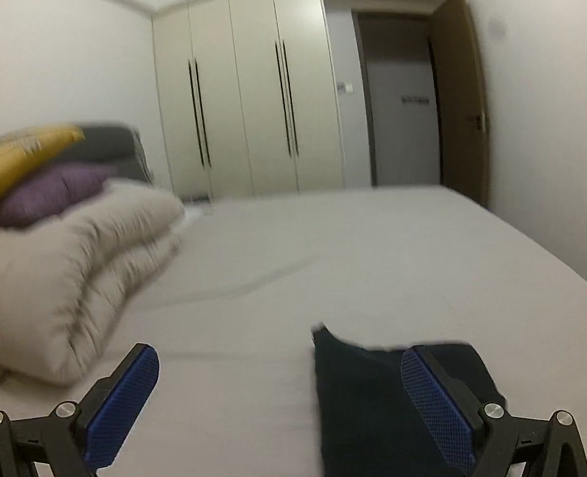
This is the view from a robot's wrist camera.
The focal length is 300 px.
Q1. Need depth of the spot at pixel x=230, y=140 from the camera.
A1. I'd estimate 88.9 in.

Q2. How far is the spot at pixel x=412, y=102 from me, looking through this camera?
A2. About 116.3 in.

Q3. Depth reading at the spot at pixel x=65, y=237?
A3. About 18.2 in.

Q4. Report the depth value at the spot at pixel x=172, y=390.
A4. I'd say 14.8 in.

